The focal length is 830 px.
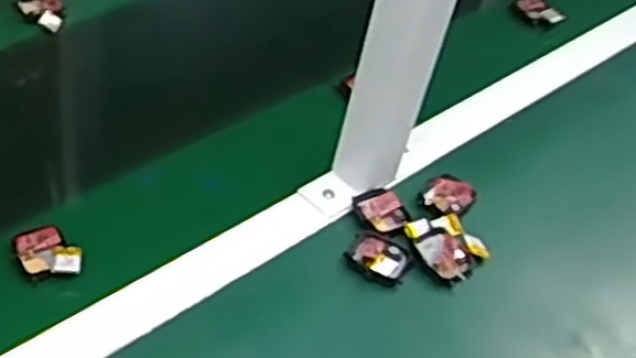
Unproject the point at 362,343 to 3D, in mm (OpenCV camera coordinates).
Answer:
(32, 119, 605)

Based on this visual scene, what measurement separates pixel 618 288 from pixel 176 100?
1.851ft

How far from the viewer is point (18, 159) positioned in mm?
1262

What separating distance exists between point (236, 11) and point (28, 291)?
478 mm

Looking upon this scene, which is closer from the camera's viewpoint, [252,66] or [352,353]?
[352,353]

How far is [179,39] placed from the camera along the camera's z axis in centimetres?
96.5

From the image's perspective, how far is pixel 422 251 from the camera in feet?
2.11

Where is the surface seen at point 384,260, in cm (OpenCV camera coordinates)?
(4.8, 6.0, 61.7)

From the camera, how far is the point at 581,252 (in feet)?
2.16

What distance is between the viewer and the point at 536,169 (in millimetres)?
737

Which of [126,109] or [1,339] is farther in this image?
[126,109]

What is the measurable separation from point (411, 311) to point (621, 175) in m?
0.25

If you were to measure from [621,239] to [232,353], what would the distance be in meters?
0.32

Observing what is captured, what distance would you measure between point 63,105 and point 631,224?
25.32 inches

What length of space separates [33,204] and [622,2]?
1.03 m

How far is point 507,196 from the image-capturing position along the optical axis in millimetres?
674

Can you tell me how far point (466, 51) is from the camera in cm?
90.4

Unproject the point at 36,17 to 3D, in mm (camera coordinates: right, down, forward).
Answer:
(-268, -155, 773)

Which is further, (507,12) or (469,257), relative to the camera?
(507,12)

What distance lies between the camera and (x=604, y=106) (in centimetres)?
86.7

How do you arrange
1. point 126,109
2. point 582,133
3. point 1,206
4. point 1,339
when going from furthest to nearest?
point 1,206 > point 126,109 > point 582,133 > point 1,339

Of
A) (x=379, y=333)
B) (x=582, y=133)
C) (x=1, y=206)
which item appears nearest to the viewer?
(x=379, y=333)

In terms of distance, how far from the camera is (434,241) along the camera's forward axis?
642mm
